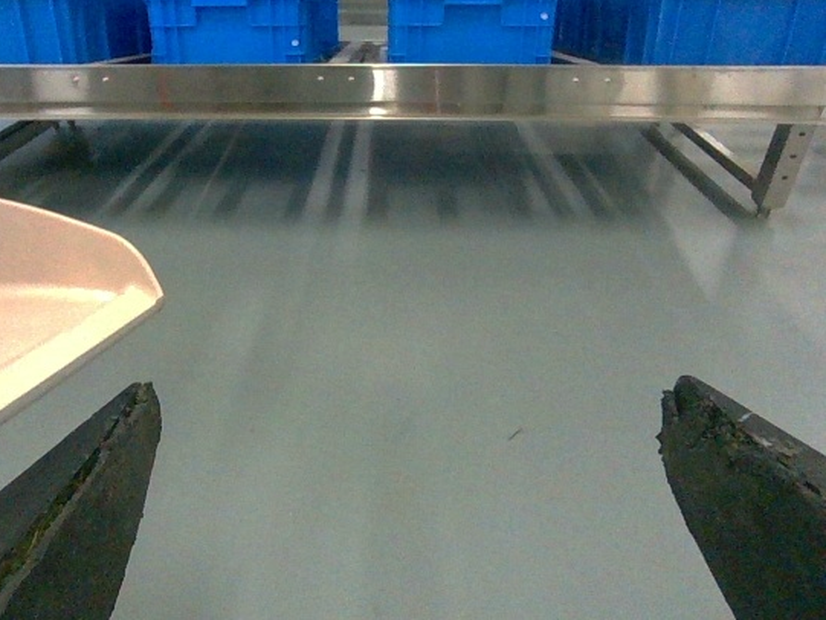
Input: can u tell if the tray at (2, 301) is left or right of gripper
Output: left
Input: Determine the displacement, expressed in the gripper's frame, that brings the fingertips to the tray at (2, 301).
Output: 18.2 cm left / 9.6 cm down / 17.2 cm forward
